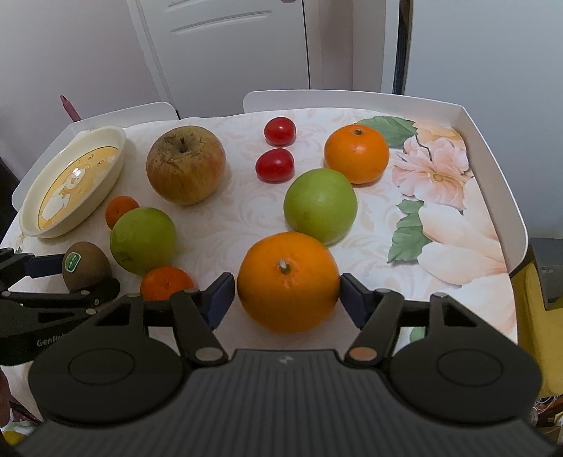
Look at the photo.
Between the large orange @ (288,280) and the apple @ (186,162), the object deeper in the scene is the apple.
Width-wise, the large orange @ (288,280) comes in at 5.2 centimetres.
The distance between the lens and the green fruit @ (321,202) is 16.4 centimetres.
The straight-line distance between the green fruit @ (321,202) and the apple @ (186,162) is 10.9 centimetres.
